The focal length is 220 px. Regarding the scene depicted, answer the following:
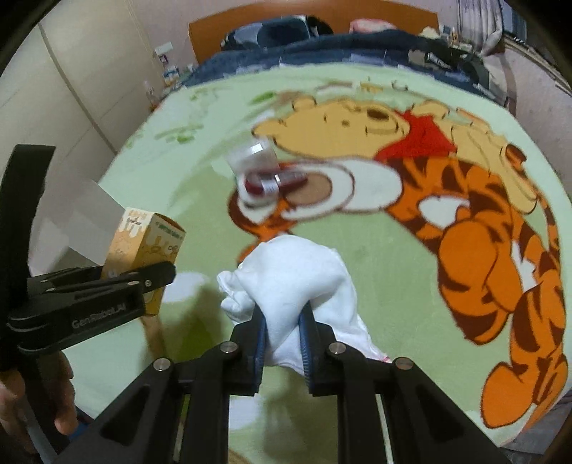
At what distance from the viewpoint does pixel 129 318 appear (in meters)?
0.093

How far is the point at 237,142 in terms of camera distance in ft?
1.466

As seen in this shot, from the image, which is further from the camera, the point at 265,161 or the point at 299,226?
the point at 265,161

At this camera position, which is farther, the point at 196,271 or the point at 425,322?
the point at 196,271

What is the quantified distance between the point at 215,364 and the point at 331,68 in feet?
2.960

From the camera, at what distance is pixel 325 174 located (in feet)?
1.142

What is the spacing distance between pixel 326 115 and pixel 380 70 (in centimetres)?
47.3

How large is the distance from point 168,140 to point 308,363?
26.31 inches

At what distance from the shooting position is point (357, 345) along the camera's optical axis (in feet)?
0.378

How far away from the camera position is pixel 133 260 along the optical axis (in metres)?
0.133

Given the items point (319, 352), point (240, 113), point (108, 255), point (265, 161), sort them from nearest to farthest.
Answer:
point (319, 352)
point (108, 255)
point (265, 161)
point (240, 113)

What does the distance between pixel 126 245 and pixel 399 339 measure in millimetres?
287

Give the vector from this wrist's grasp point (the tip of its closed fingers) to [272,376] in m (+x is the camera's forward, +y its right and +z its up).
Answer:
(0.087, -0.011, -0.110)

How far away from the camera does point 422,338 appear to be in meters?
0.203

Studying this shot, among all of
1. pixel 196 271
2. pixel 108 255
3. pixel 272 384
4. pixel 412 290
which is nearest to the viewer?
pixel 108 255

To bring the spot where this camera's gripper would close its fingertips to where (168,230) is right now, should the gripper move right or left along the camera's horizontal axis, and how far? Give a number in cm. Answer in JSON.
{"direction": "left", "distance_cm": 9.1}

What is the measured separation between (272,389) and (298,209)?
247 millimetres

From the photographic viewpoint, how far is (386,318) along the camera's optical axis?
22.7 cm

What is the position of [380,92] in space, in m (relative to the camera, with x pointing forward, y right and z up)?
(0.467, 0.283, 0.440)

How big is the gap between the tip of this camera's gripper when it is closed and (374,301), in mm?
159

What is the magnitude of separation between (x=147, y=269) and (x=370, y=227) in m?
0.270

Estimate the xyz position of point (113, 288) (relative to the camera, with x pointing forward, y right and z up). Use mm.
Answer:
(88, -87, -22)

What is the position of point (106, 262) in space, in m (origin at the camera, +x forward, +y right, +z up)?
(0.141, -0.146, -0.013)

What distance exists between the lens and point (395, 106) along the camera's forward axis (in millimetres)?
423

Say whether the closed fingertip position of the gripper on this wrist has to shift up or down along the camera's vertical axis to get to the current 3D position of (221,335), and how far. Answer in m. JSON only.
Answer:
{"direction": "down", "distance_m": 0.075}

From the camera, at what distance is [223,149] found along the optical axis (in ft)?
1.451

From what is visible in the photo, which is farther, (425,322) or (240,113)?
(240,113)
